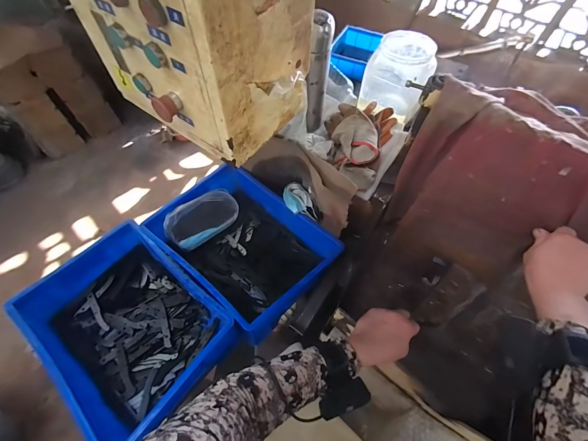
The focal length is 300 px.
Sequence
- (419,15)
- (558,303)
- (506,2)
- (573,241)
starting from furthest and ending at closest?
(419,15)
(506,2)
(573,241)
(558,303)

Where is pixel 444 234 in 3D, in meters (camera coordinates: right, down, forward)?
(0.281, 0.027, 0.553)

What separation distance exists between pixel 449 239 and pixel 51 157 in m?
2.168

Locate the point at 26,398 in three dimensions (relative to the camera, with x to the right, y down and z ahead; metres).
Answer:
(-1.156, 0.770, 1.275)

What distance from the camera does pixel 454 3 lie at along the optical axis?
76.64 inches

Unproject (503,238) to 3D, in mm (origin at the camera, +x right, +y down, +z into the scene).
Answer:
(342, 29, 482)

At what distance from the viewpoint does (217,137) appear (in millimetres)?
455

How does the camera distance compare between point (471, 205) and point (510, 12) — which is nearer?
point (471, 205)

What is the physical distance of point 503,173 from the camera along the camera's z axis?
469 millimetres

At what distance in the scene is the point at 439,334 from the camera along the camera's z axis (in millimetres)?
632

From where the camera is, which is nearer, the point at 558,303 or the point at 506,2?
the point at 558,303

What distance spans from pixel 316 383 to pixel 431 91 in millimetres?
496

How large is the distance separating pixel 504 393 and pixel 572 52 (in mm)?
2183

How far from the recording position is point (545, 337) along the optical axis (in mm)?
328

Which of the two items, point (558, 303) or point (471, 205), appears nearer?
point (558, 303)

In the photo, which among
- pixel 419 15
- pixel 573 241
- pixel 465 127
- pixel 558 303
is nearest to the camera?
pixel 558 303

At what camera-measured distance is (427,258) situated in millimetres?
641

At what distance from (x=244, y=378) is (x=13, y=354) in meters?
1.536

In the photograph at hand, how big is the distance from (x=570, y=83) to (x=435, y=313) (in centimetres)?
190.1

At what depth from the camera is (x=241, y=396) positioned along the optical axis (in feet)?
1.145

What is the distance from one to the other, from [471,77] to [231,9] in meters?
2.281

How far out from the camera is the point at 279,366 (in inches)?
15.65

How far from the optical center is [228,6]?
0.302 meters
